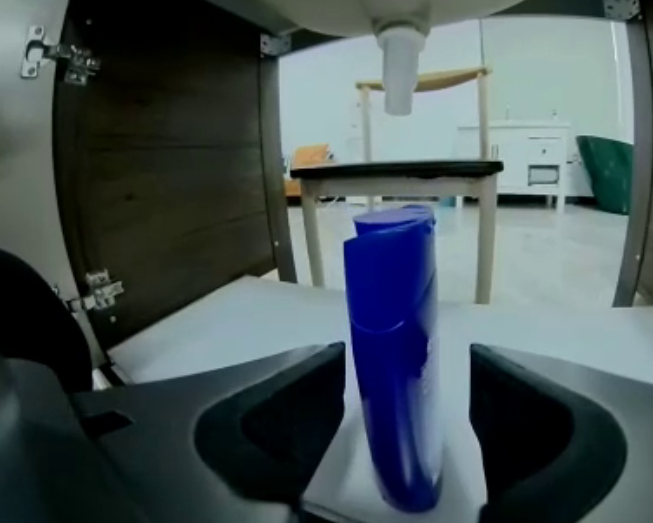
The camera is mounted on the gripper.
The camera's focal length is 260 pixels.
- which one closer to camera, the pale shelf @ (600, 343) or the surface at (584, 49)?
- I'd say the pale shelf @ (600, 343).
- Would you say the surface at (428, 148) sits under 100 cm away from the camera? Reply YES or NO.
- NO
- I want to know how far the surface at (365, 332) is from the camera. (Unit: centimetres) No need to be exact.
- I'd say 8 cm.
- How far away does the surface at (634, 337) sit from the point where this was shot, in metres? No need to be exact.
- The surface at (634, 337) sits about 0.16 m away.
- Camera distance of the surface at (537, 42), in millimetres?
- Around 1452 mm.
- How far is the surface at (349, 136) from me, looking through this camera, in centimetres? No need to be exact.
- Around 259 cm.
